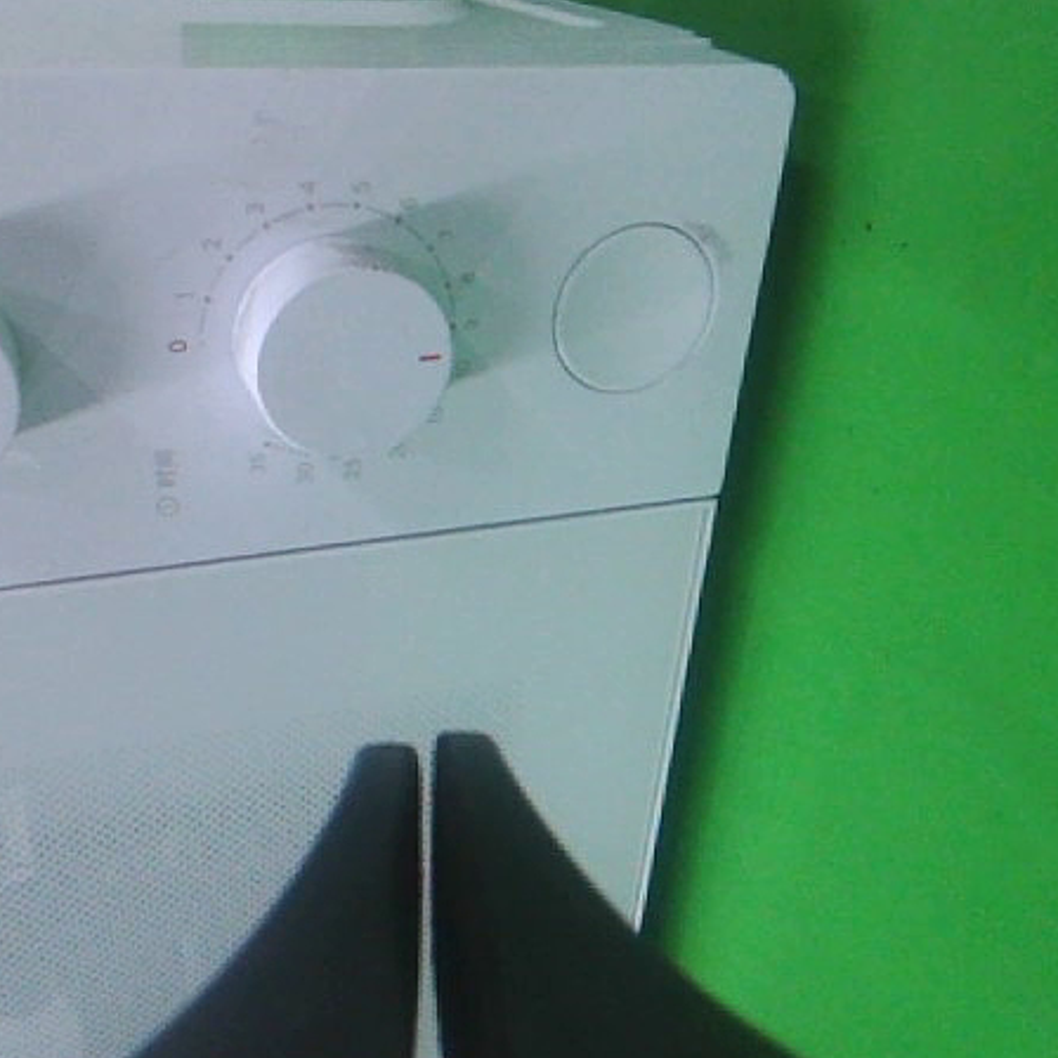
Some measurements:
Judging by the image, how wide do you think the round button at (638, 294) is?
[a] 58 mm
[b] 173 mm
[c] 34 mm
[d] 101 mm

c

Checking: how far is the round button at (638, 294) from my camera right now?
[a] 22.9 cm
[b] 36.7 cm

a

